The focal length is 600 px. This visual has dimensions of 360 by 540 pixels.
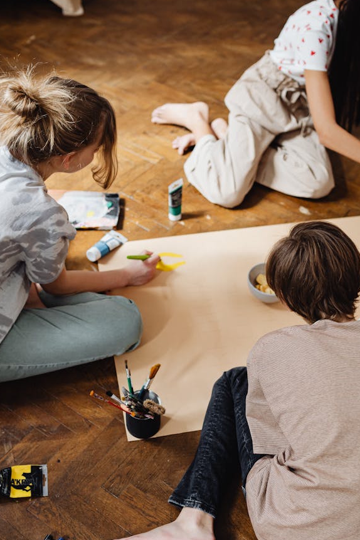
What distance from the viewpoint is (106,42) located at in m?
2.71

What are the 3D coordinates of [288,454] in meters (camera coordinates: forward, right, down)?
(1.02, 0.19, 0.32)

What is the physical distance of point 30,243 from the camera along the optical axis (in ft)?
4.12

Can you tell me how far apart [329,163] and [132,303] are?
86cm

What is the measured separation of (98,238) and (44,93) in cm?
66

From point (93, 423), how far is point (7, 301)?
13.4 inches

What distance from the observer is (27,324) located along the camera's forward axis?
4.59 feet

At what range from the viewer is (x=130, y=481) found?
4.21 ft

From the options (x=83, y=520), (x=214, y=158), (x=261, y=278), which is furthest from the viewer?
(x=214, y=158)

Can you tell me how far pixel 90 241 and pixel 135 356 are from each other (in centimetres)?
46

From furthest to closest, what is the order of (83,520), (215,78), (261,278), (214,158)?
(215,78), (214,158), (261,278), (83,520)

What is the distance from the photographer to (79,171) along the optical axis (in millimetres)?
2048

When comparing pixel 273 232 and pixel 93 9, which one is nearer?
pixel 273 232

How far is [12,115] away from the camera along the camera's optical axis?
1204 mm

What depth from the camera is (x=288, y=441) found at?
40.2 inches

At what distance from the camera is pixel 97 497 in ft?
4.13

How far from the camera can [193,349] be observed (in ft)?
4.99

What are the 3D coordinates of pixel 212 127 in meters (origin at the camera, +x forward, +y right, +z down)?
(2.14, 0.12, -0.51)

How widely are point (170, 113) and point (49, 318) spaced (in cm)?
106

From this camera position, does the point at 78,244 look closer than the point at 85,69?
Yes

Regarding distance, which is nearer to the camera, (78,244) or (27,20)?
(78,244)

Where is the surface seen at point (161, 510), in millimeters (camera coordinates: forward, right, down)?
(1239, -39, 505)

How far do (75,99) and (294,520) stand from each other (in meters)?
0.90
